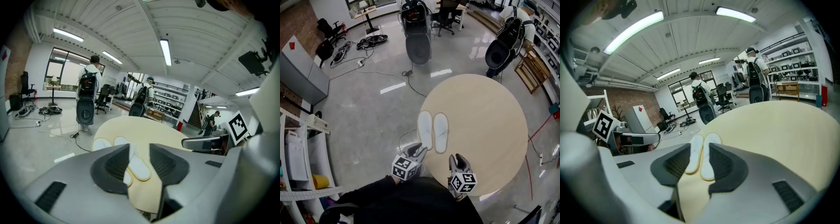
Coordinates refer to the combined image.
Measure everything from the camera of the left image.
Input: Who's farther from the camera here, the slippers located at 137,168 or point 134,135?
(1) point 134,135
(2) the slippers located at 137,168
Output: (1) point 134,135
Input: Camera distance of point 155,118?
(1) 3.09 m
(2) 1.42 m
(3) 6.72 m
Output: (1) 3.09 m
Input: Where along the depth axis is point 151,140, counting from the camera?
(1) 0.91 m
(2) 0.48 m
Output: (2) 0.48 m
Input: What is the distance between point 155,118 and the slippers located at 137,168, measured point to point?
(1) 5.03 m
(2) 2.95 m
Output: (2) 2.95 m
